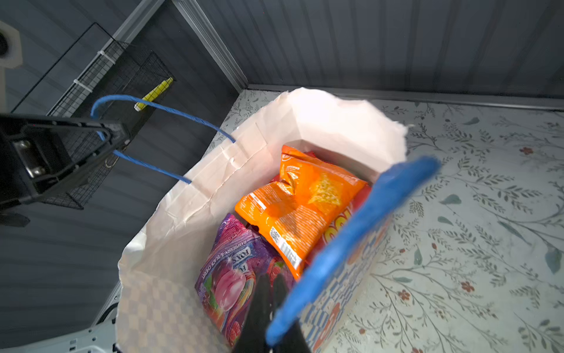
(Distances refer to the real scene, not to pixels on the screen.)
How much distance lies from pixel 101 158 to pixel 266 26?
0.552m

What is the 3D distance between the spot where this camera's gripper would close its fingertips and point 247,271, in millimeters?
146

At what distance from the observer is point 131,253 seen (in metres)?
0.227

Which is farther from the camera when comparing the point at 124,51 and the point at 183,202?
the point at 124,51

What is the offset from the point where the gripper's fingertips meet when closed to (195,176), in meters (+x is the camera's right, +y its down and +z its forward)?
(-0.094, -0.045, 0.155)

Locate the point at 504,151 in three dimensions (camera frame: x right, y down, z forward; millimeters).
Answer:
(424, -35, 359)

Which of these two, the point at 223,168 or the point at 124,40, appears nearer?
the point at 223,168

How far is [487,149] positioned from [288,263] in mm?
438

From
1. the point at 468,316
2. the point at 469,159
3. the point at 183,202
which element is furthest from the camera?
the point at 469,159

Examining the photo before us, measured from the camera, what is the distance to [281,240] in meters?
0.220

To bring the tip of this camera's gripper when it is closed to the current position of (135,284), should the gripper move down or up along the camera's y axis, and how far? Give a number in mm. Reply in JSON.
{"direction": "down", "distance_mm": 64}

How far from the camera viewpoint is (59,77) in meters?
0.459

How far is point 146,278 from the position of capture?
0.762 feet

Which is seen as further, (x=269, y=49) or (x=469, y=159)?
(x=269, y=49)

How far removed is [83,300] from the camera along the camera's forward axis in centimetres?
62.1

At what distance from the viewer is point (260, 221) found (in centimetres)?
23.9

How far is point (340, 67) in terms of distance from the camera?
0.555 meters

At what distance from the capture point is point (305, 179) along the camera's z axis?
0.254 m

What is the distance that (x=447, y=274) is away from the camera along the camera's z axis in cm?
32.7

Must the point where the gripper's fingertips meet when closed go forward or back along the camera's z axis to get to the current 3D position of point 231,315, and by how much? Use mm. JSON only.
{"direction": "forward", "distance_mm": 121}

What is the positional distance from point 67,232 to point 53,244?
3.8cm

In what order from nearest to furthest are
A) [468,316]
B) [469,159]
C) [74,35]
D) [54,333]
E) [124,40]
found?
1. [468,316]
2. [469,159]
3. [74,35]
4. [124,40]
5. [54,333]

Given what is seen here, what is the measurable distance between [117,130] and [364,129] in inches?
9.73

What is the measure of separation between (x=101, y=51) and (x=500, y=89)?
901mm

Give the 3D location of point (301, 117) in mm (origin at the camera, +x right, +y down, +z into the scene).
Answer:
(42, -71, 277)

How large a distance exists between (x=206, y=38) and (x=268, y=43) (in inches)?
9.09

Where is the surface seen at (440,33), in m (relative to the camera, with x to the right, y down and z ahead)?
(0.321, -0.246, 0.375)
